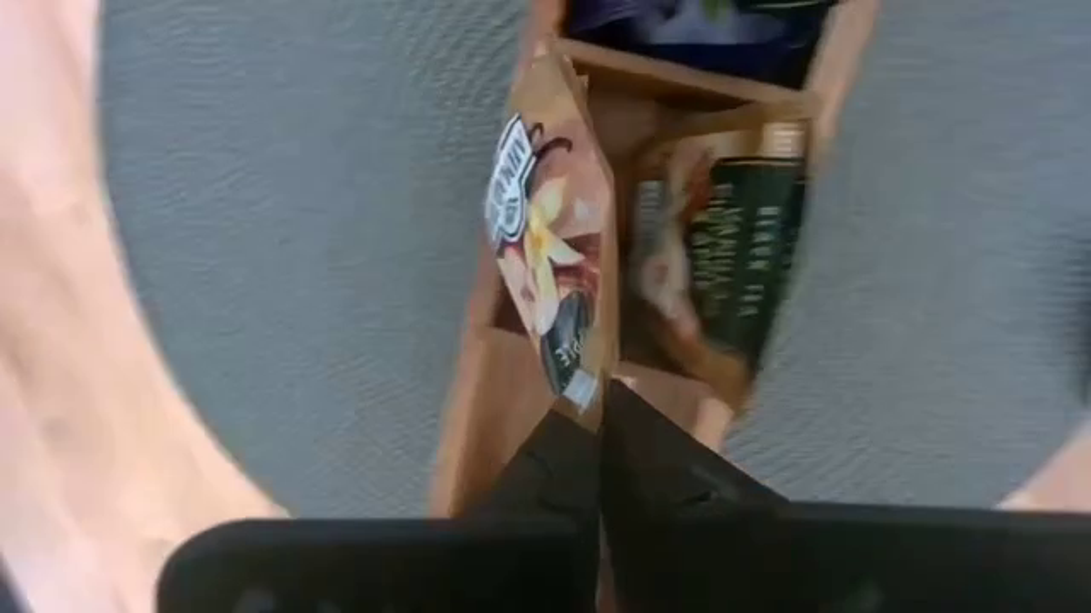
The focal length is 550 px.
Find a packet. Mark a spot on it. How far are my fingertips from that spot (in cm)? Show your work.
Where the fingertips would meet: at (594, 403), depth ≈ 10.9 cm
Packet: at (721, 181), depth ≈ 11.9 cm
Ahead = object depth − fingertip depth = 11.9 − 10.9 = 1.0 cm
Right of the fingertips ≈ 2.9 cm
Down from the fingertips ≈ -4.6 cm
Straight-line distance = √(ahead² + right² + down²) = √(1.0² + 2.9² + (-4.6)²) = 5.5 cm
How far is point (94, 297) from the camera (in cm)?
22.7
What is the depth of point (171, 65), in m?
0.20
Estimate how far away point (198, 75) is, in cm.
19.9
